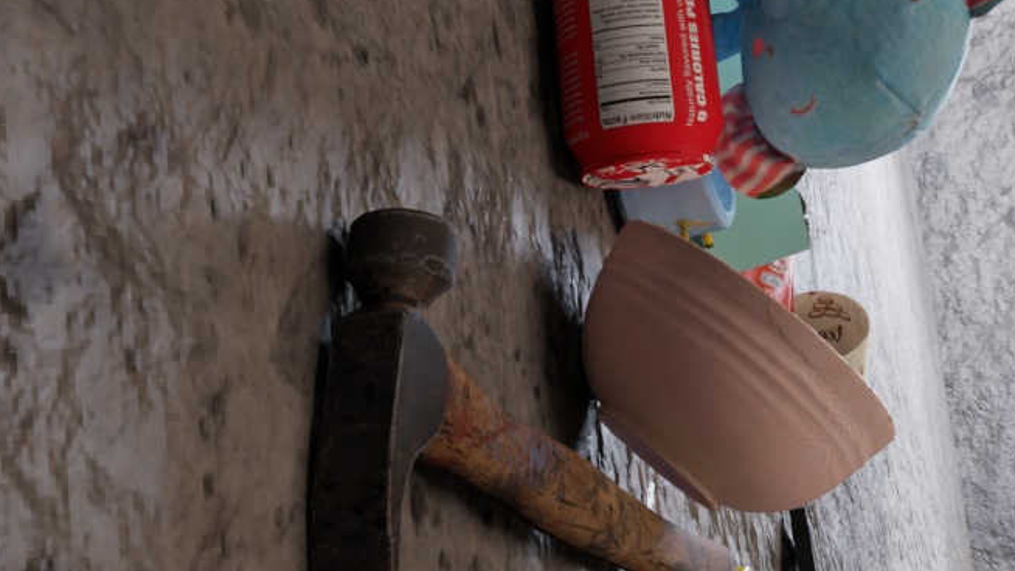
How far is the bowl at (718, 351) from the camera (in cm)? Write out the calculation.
Opposite edges: (615, 236), (881, 452)
Physical size ≈ 15.0 cm
Size in the image = √((881 - 615)² + (452 - 236)²) = 343 px
Focal length ≈ 1420 px
Depth = focal length × physical size / size in the image = 1420 × 15.0 / 343 = 62.1 cm
